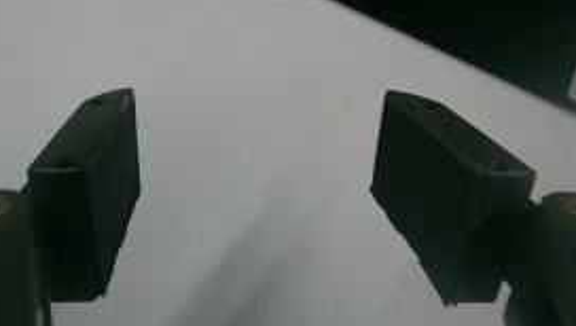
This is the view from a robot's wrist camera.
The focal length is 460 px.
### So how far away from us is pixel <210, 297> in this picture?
0.14m.

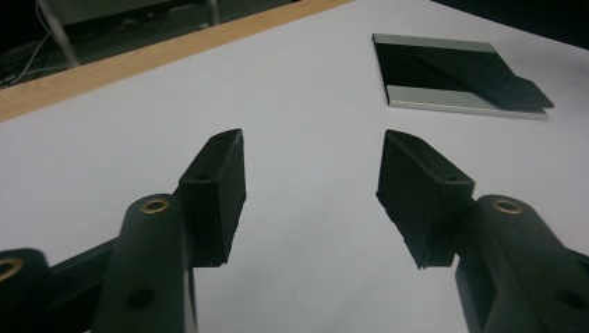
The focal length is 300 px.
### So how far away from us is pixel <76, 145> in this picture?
0.25m.

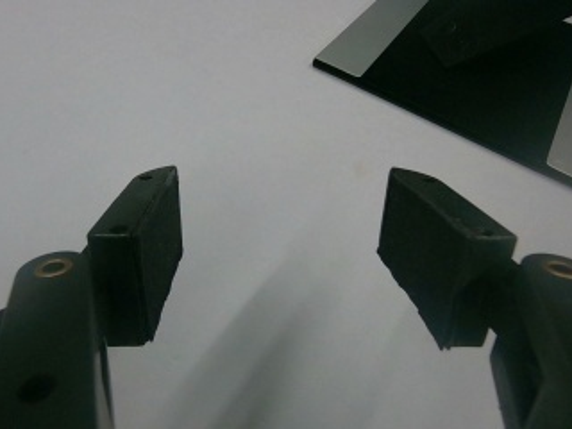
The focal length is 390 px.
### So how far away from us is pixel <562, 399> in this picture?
0.05m.

